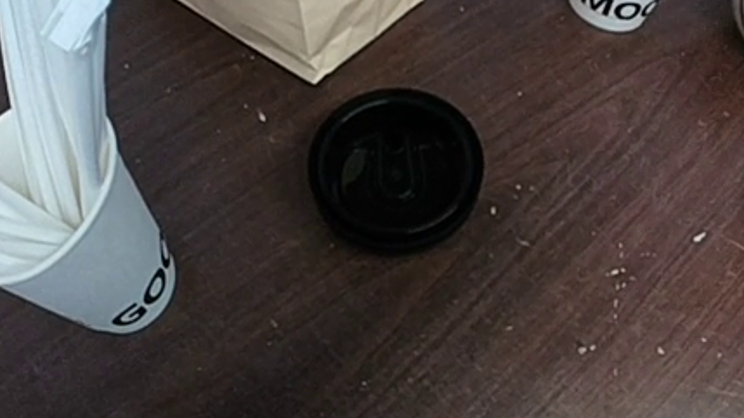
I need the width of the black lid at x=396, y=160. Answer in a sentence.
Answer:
To grasp the black lid at x=396, y=160, the gripper must open about 8.8 cm.
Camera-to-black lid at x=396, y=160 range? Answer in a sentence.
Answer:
The distance between the lens and the black lid at x=396, y=160 is 31.1 cm.
